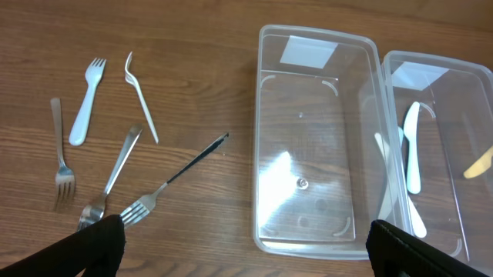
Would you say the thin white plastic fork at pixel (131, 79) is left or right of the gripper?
left
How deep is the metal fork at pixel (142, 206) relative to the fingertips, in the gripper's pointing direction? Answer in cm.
20.2 centimetres
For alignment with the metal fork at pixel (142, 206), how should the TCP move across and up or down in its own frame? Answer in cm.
14.7 centimetres left, then 16.7 centimetres down
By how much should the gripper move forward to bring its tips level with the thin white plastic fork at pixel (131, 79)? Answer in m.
0.348 metres
